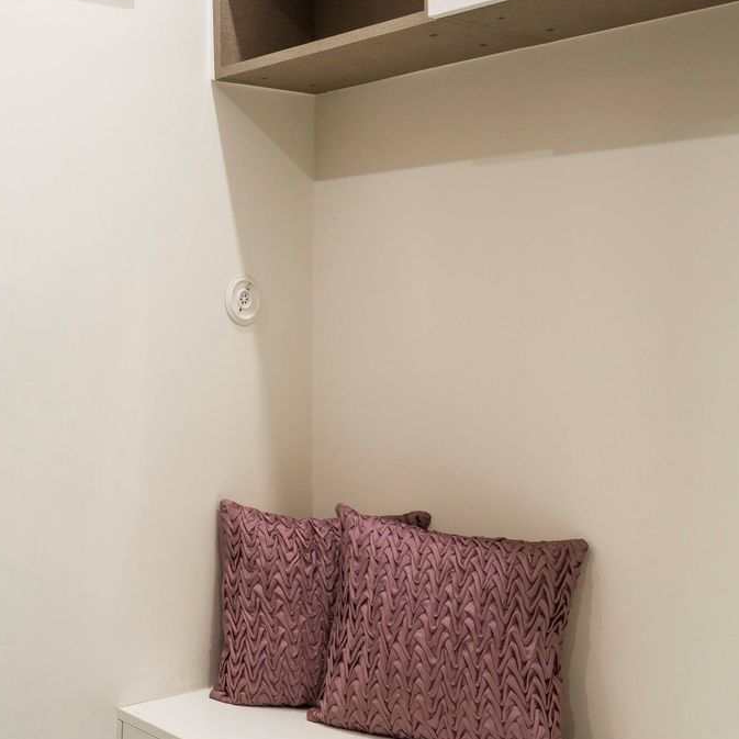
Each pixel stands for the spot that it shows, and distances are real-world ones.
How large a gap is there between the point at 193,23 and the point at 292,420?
825mm

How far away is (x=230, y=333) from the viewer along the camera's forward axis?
233cm

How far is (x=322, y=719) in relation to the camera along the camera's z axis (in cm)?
207

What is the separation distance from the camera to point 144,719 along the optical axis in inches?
83.2

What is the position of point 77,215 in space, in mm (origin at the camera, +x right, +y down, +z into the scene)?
(-522, -276, 2086)

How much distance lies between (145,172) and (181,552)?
0.72 meters

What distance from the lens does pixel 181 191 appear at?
2235mm

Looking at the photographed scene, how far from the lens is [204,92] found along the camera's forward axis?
2264 mm

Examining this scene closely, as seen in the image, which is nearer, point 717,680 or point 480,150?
point 717,680

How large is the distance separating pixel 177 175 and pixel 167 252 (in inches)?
5.9

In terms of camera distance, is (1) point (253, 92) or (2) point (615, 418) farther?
(1) point (253, 92)

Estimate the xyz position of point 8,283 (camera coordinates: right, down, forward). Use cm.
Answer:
(-62, -15, 201)

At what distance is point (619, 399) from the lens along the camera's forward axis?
1903 millimetres

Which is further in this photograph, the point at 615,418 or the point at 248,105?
the point at 248,105

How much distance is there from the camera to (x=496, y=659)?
1.89 meters

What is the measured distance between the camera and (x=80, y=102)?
2.08m

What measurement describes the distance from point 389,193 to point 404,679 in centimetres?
92

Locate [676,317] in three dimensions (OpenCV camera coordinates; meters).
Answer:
(0.47, -0.08, 1.82)

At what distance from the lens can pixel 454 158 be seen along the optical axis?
2.17 m

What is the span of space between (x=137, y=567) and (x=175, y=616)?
13 cm

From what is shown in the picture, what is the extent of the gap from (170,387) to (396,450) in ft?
1.49
